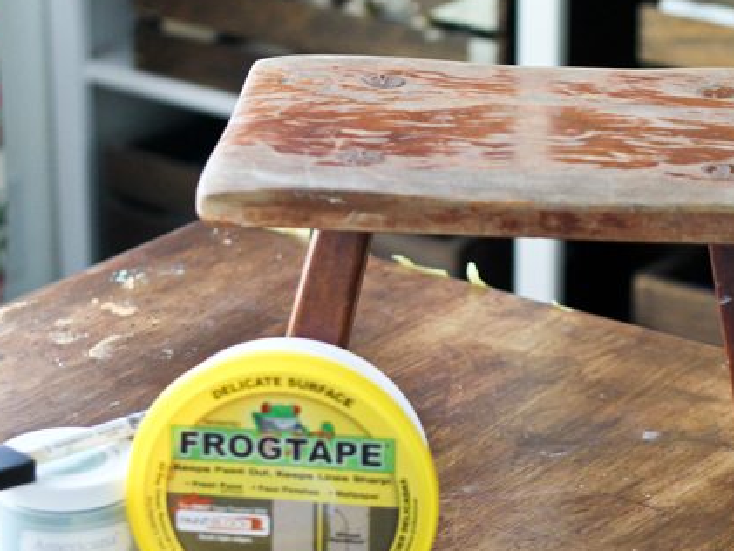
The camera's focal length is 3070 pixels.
Q1. does the frogtape roll located at (286, 483) exceed 0.7 metres in distance from the camera
(Y/N)
A1. Y.

Q2. Find out if the paint jar located at (67, 541) is farther than 1 metre from the camera
(Y/N)
A2. Y.

Q3. the depth at the surface at (33, 494)?
A3. 1.38 metres.

Q4. For my depth test, please say which of the surface at (53, 396) and the surface at (262, 550) is the farther object.
A4. The surface at (53, 396).

Q5. 0.78 metres — is the surface at (560, 443) closer than that to the camera? (Y/N)
A5. N.

Q6. Estimate the distance between the camera and the weathered wood seat located at (574, 187).
A6. 1.43 metres.

